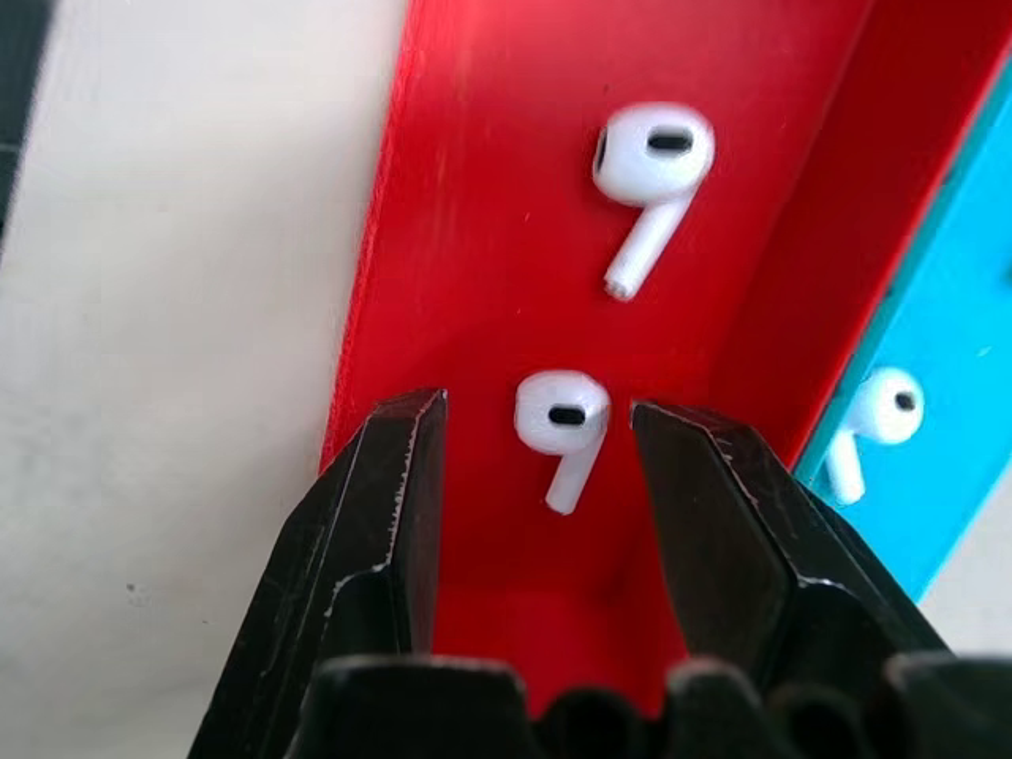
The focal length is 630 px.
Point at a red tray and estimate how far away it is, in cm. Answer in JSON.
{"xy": [838, 103], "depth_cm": 10.1}
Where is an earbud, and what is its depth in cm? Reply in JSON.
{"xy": [655, 146], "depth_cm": 9.5}
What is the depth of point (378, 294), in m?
0.109
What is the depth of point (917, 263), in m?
0.082
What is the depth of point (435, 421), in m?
0.104
